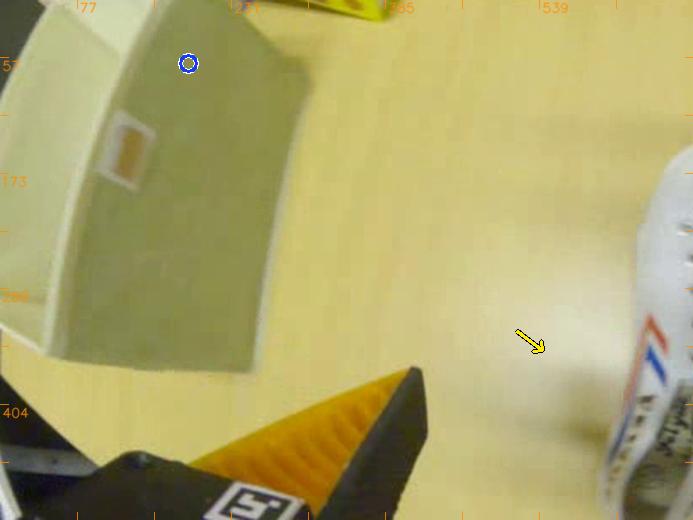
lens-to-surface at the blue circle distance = 13 inches.
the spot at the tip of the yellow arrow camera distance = 11 inches.
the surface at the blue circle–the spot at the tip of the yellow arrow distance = 11 inches.
